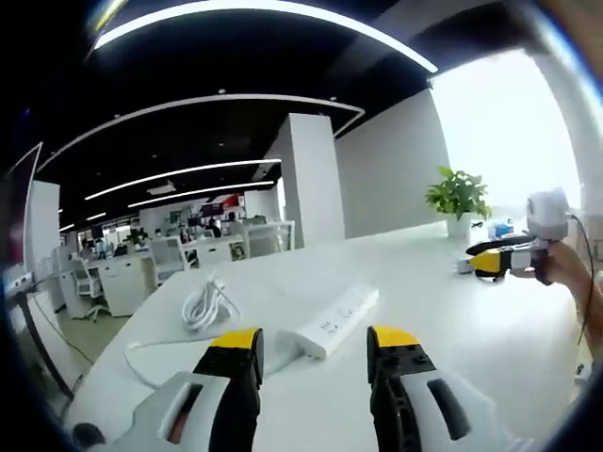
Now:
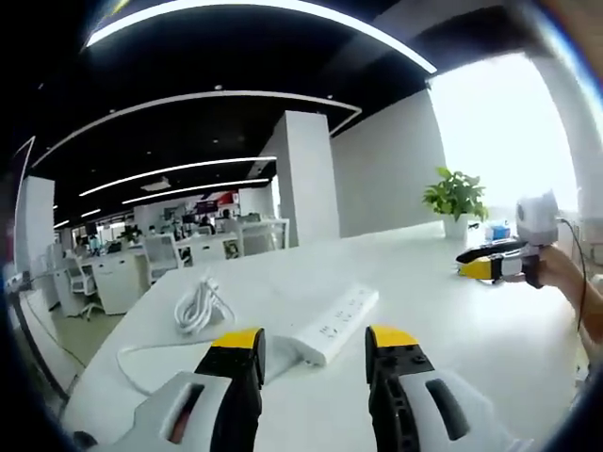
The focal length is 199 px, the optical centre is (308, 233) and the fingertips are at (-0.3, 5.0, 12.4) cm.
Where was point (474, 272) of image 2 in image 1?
[483, 264]
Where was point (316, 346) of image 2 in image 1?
[317, 340]
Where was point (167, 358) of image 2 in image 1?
[174, 354]
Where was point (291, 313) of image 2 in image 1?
[294, 311]
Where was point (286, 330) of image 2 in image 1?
[289, 327]
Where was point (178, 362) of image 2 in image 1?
[185, 357]
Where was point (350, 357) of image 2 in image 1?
[350, 351]
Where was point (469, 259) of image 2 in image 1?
[478, 251]
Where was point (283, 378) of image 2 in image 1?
[284, 372]
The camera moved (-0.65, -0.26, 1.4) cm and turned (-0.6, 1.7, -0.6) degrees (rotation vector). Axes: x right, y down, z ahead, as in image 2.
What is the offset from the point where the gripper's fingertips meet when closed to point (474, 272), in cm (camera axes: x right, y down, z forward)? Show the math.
In image 1: (483, 264)
Lens distortion: too large to triangulate
Depth by eye ≈ 18.8 cm
Right of the camera ≈ 21.8 cm
Down from the camera ≈ 5.1 cm
Offset = (right, down, depth) - fingertips = (21.8, 5.1, 18.8) - (-0.3, 5.0, 12.4) = (22.1, 0.1, 6.4) cm
Is that point where the fingertips would close? no
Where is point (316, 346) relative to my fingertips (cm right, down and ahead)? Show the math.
In image 1: (317, 340)
Lens distortion: too large to triangulate
Depth by eye ≈ 21.7 cm
Right of the camera ≈ 1.0 cm
Down from the camera ≈ 13.9 cm
Offset = (right, down, depth) - fingertips = (1.0, 13.9, 21.7) - (-0.3, 5.0, 12.4) = (1.3, 8.9, 9.3) cm
Is that point where the fingertips would close? no
